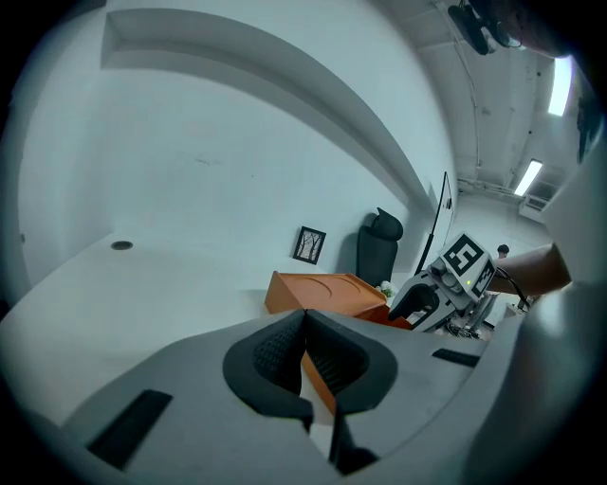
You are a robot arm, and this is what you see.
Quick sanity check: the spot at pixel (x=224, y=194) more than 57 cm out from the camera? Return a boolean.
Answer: false
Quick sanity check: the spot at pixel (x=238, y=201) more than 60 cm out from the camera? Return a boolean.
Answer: false
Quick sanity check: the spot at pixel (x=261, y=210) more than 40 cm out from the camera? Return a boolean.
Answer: true
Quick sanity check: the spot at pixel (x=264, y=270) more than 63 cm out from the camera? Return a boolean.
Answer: false
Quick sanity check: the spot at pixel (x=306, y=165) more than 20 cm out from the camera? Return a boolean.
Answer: true
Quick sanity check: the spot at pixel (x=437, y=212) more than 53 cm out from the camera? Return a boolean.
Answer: true
